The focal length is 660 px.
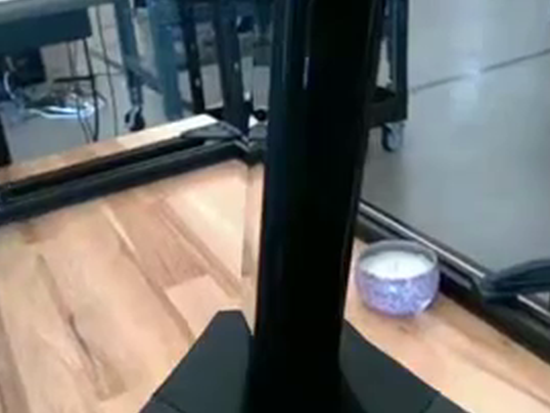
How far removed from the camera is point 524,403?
0.420m

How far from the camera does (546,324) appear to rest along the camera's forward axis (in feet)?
1.528

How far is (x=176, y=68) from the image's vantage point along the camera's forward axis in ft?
8.879

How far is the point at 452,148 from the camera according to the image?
8.858 feet

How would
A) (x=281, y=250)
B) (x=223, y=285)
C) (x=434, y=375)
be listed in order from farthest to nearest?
(x=223, y=285) > (x=434, y=375) > (x=281, y=250)

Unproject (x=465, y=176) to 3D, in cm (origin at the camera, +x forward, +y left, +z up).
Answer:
(247.1, -67.4, 10.5)

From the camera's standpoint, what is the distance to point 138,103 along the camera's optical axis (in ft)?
10.370

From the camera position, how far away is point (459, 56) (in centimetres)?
361.9

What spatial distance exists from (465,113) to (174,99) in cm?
126.4

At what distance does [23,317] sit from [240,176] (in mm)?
312

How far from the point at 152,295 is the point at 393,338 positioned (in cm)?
20.3

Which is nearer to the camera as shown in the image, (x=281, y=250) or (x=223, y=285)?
(x=281, y=250)

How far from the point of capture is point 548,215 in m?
2.170

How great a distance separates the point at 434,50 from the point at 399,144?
1197mm

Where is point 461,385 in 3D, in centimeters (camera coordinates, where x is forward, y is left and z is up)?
(43.8, -11.9, -11.5)

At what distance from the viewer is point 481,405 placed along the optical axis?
420mm

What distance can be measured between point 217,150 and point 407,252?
0.340 m

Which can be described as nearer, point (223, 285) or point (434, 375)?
point (434, 375)

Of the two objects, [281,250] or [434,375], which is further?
[434,375]

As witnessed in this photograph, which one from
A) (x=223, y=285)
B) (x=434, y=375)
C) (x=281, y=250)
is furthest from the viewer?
(x=223, y=285)

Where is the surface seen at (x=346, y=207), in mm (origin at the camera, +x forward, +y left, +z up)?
(75, -8, 0)

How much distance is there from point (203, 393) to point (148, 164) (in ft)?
2.398

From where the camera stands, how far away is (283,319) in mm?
78
